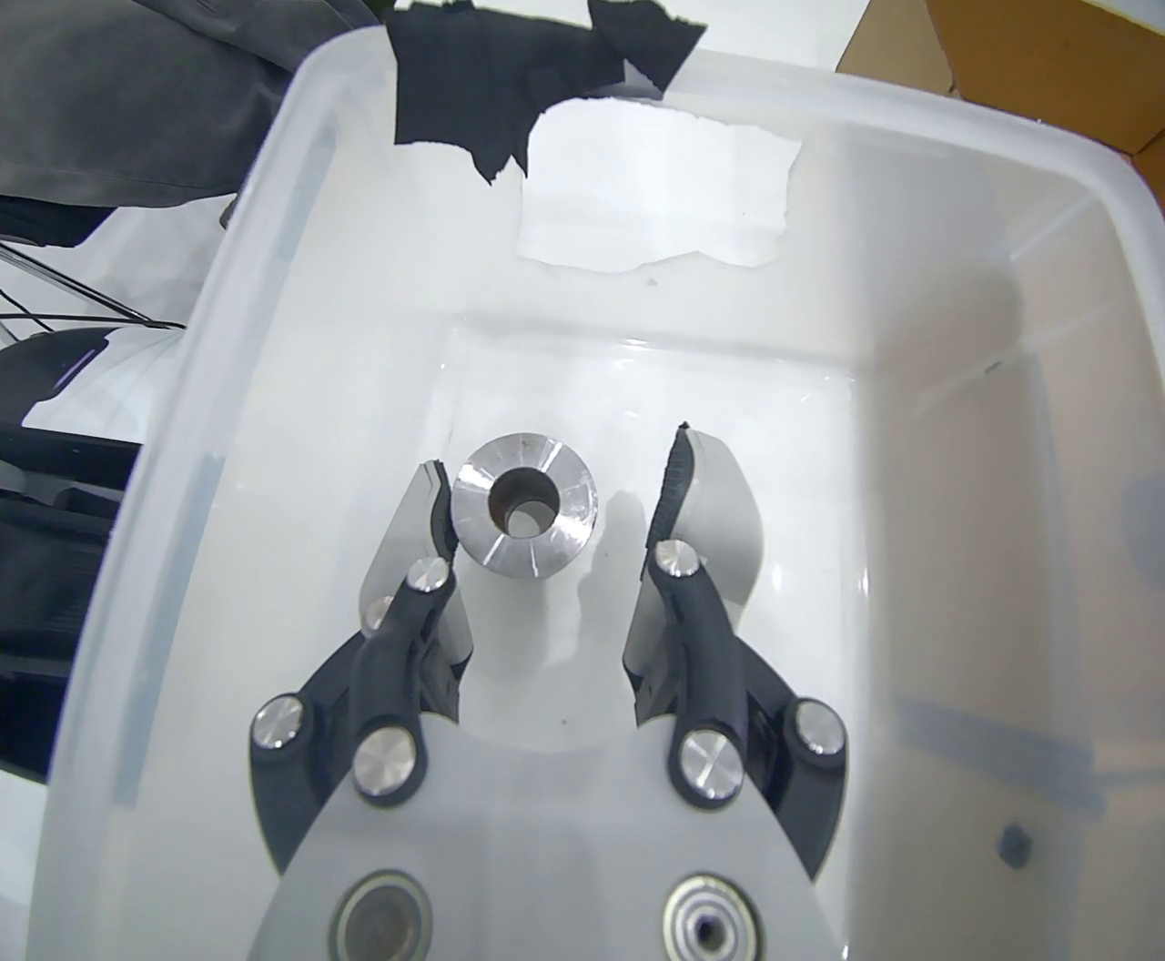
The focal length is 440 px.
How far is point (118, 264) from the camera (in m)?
0.886
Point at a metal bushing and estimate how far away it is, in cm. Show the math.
Position in the image: (552, 509)
Endpoints: (450, 505), (596, 505)
Apparent span = 596 - 450 = 146 px
Real span ≈ 3.7 cm
Distance from the camera = focal length · real span / apparent span = 440 · 3.7 / 146 = 11.2 cm
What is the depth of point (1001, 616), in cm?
10.5
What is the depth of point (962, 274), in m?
0.121
